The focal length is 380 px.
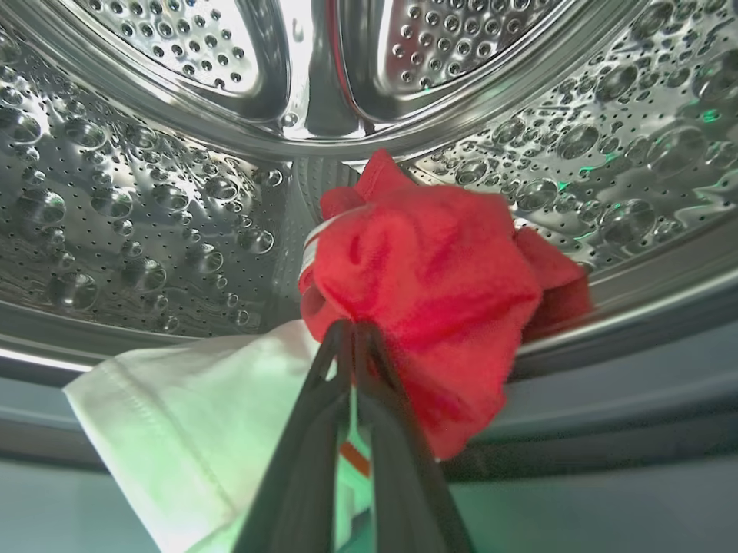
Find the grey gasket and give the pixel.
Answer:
(636, 400)

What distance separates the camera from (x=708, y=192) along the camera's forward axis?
8.21 inches

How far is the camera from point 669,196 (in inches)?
8.82

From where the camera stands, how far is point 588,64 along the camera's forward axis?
0.283m

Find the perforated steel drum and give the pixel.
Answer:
(61, 215)

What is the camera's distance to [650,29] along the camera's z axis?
9.66 inches
